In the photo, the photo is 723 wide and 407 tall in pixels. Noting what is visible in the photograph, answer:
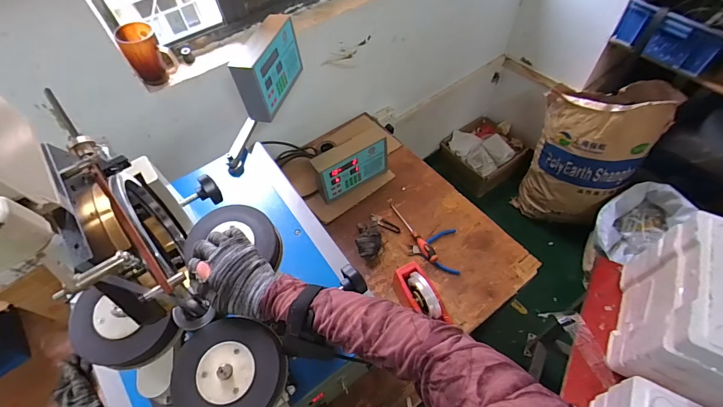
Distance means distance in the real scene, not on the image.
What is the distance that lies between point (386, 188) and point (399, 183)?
0.162ft

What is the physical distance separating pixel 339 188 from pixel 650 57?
1128mm

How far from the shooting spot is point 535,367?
1170mm

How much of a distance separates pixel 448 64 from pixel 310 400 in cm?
125.2

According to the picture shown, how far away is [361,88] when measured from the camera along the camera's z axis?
1269mm

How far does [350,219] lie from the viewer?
41.43 inches

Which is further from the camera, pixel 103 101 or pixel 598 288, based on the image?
pixel 598 288

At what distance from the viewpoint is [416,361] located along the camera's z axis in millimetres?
352

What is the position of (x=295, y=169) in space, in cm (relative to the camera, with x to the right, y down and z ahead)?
(-20.5, -10.6, 112.3)

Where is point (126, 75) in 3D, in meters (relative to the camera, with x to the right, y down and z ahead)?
(-0.513, -0.280, 0.784)

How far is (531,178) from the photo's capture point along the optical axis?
158.4cm

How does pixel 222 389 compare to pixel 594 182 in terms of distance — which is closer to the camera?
pixel 222 389

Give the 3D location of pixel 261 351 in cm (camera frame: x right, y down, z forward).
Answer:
(-13.0, 19.1, 46.5)

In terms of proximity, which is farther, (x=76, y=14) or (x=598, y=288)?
(x=598, y=288)

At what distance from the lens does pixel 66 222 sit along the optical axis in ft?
1.223

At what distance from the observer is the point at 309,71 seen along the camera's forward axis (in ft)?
3.493

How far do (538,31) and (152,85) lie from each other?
137.0 cm

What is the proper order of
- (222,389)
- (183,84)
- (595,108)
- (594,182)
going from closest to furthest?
1. (222,389)
2. (183,84)
3. (595,108)
4. (594,182)

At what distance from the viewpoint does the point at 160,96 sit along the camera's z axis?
854mm

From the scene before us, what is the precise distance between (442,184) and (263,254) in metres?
0.699

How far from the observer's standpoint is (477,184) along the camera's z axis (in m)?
1.680

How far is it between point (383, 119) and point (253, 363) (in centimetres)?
107.1

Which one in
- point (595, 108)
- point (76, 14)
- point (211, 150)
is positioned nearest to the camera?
point (76, 14)
